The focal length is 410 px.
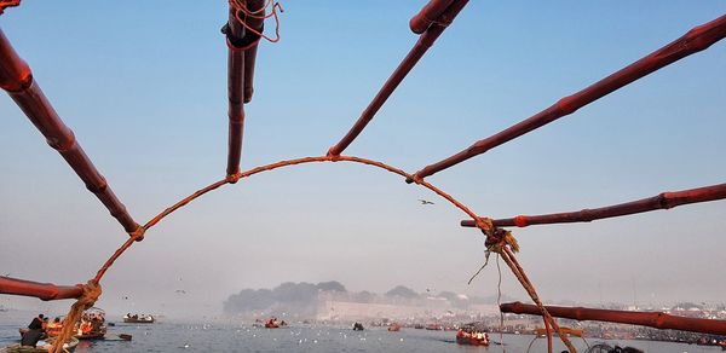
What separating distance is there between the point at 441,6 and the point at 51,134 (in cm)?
254

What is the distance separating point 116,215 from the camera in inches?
167

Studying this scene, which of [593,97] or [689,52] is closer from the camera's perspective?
[689,52]

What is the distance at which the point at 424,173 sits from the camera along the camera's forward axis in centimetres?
546

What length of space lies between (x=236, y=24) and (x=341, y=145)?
2802mm

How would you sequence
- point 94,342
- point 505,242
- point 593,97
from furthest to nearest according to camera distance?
point 94,342 → point 505,242 → point 593,97

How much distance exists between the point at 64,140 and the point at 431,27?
2540 mm

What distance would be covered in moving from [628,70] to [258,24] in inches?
95.1

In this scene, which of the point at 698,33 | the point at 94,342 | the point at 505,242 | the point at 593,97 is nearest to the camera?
the point at 698,33

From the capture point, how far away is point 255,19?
2.44m

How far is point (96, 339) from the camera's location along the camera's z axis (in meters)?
66.2

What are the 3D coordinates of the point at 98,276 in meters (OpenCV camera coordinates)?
(-2.37, 0.90, 3.69)

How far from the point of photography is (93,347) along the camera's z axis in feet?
216

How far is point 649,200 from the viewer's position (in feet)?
12.0

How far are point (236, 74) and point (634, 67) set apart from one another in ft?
8.79

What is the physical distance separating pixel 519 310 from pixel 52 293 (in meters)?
4.75

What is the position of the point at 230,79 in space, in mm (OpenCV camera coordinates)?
(-975, -717, 3027)

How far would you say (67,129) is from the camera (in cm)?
266

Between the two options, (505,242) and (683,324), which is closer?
(683,324)

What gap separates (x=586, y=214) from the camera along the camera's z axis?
434cm

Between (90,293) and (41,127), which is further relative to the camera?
(90,293)

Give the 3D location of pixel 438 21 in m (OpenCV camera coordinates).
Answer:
(0.50, -1.03, 2.72)

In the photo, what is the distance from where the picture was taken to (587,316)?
13.8 feet
